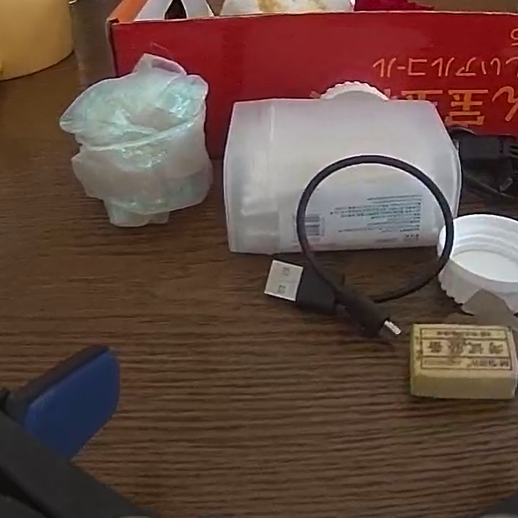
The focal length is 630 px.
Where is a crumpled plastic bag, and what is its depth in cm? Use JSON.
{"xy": [138, 147], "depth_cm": 22.6}
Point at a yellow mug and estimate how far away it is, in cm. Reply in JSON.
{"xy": [9, 18], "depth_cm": 38.6}
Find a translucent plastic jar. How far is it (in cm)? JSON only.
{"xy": [341, 181], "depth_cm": 21.3}
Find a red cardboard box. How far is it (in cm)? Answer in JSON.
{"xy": [431, 72], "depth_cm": 27.8}
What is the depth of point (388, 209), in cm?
21.8
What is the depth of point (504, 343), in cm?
17.7
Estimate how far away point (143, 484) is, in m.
0.151
